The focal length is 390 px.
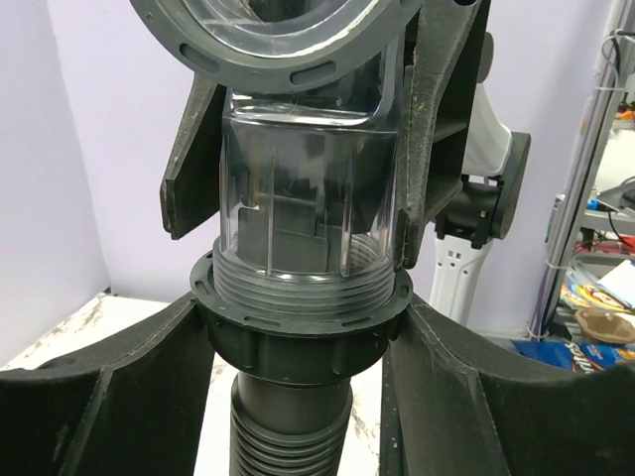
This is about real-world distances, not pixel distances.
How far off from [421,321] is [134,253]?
0.997 metres

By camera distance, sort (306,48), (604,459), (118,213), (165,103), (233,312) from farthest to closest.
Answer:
(118,213) > (165,103) > (233,312) > (306,48) > (604,459)

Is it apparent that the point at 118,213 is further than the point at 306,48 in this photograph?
Yes

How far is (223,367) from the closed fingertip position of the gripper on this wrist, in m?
0.661

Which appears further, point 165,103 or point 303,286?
point 165,103

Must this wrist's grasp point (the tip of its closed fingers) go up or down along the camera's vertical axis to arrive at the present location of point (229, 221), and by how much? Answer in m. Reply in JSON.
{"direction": "up", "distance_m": 0.024}

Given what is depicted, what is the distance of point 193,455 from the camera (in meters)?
0.115

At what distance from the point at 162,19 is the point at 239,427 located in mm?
118

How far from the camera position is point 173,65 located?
759mm

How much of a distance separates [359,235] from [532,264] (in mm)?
835

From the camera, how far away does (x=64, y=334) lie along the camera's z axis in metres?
0.823

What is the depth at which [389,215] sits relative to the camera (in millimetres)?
105

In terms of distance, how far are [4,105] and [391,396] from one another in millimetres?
870

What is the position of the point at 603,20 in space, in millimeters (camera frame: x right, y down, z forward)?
(461, -362, 626)

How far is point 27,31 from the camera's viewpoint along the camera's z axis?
0.720 meters

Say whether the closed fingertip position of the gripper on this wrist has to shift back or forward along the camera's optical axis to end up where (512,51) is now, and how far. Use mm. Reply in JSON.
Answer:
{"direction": "forward", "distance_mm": 513}

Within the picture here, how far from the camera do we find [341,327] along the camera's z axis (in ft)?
0.319

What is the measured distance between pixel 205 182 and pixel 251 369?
0.054 meters

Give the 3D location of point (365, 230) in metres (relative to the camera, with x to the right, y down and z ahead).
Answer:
(0.012, -0.003, 0.101)

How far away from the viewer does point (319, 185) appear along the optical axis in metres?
0.093

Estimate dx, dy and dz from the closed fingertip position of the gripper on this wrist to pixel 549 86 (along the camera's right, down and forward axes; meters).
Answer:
(0.409, -0.293, 0.527)

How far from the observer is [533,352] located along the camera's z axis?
0.773 meters

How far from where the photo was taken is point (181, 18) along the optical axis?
0.267 feet

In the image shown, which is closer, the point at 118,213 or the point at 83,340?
the point at 83,340

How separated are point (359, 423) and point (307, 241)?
62.1 cm

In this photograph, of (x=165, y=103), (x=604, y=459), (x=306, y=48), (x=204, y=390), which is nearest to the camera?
(x=604, y=459)

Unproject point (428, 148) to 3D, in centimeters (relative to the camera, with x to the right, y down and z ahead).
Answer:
(2.6, -2.3, 9.4)
